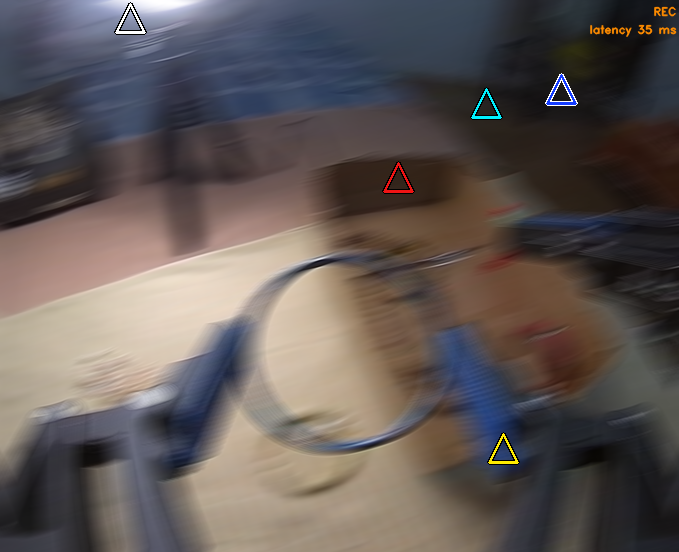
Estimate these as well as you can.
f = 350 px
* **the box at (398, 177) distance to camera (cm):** 34.5
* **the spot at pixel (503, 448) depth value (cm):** 7.0
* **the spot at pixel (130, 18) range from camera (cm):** 65.1
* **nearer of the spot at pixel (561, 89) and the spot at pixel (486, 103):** spot at pixel (486, 103)
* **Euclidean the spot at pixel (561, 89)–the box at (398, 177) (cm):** 247.1
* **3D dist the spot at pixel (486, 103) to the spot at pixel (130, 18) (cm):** 165.3
